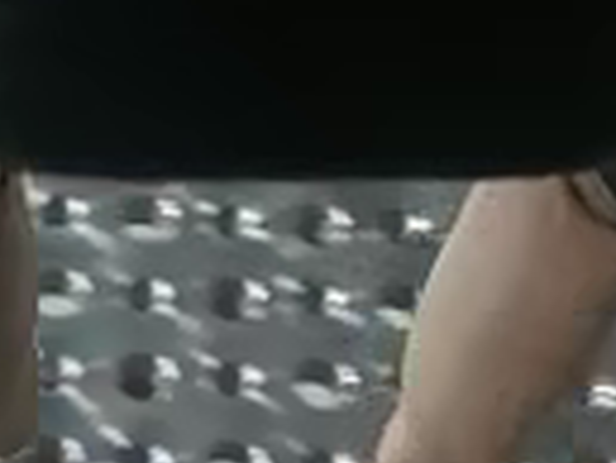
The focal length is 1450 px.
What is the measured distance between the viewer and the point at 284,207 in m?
0.239

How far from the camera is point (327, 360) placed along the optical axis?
22.8cm

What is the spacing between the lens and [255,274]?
0.233 m

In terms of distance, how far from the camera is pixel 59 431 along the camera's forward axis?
0.701ft

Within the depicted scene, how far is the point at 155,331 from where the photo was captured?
8.85 inches

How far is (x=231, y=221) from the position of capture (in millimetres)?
237

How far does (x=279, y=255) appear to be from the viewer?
9.26 inches

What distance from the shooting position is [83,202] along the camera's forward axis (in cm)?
23.3

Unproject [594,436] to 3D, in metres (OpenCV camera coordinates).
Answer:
(0.044, 0.032, 0.230)

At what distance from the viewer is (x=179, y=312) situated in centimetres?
22.7
